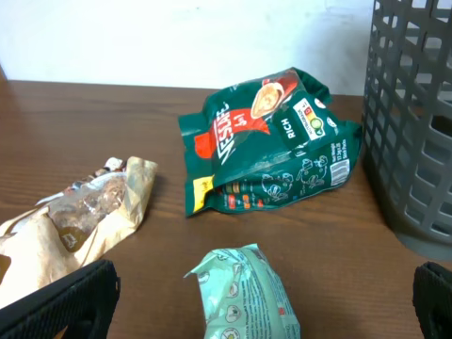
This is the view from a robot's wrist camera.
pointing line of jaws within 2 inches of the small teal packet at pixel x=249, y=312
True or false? False
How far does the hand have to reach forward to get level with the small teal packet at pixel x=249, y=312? Around 6.9 centimeters
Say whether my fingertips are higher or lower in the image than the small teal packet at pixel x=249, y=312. Higher
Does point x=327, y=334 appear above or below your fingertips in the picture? Below
